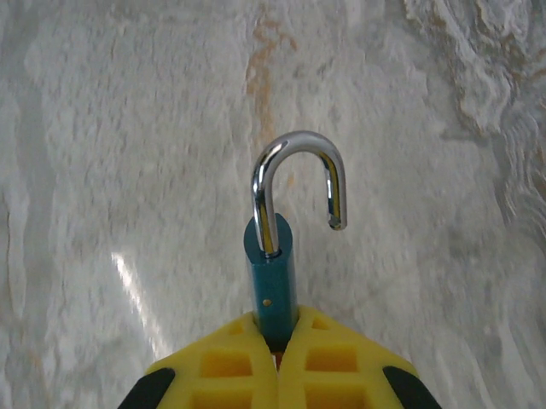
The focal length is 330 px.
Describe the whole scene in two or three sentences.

A teal padlock with an open, shiny metal shackle is held between yellow gripper fingers at the bottom of the view. Behind it is a grey, marble-like surface with brownish streaks and swirling veins. A bright streak of reflected light shows on the left.

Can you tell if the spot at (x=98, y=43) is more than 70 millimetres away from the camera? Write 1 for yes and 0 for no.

1

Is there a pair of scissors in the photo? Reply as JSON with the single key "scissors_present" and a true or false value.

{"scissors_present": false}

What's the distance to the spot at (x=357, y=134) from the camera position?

133 millimetres

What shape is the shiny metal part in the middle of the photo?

An upside-down U, like a hook

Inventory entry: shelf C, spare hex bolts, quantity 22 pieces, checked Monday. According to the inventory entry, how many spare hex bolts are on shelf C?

22 pieces

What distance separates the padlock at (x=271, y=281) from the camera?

74 millimetres

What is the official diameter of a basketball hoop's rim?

A basketball hoop's rim is 18 inches (about 46 cm) across on the inside.

